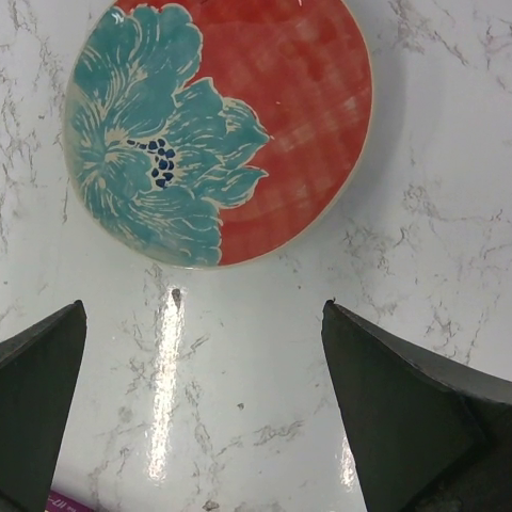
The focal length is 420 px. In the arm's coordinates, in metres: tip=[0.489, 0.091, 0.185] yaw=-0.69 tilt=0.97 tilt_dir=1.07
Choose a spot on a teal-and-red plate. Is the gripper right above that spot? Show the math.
Teal-and-red plate: at (216, 133)
Spot straight below the gripper: (265, 301)
Error right in the picture ≈ -0.027 m
Error up in the picture ≈ 0.116 m
Picture right, in the arm's axes = (cos(yaw), sin(yaw)) = (cos(-0.69), sin(-0.69)) = (0.771, -0.637)
Picture up, in the arm's axes = (-sin(yaw), cos(yaw)) = (0.637, 0.771)
Move = error right × picture right + error up × picture up = -0.027 × (0.771, -0.637) + 0.116 × (0.637, 0.771) = (0.053, 0.107) m
New position = tip + move = (0.489, 0.091) + (0.053, 0.107) = (0.542, 0.198) m
Length of the move = √(0.053² + 0.107²) = 0.119 m
Lined up (within 0.02 m)? 0.119 ≥ 0.02, so no
